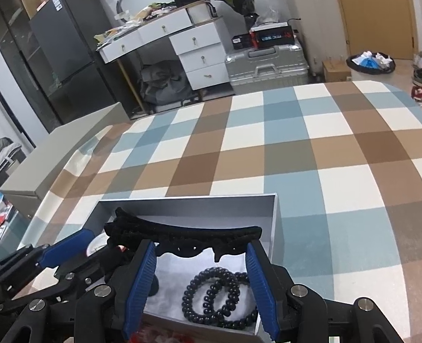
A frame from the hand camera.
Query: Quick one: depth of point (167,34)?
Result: 54 inches or so.
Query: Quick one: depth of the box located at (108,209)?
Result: 9 inches or so.
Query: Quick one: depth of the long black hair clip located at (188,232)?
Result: 5 inches or so.
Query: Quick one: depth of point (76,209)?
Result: 14 inches or so.
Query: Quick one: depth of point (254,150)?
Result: 12 inches or so.
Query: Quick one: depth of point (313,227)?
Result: 8 inches or so.
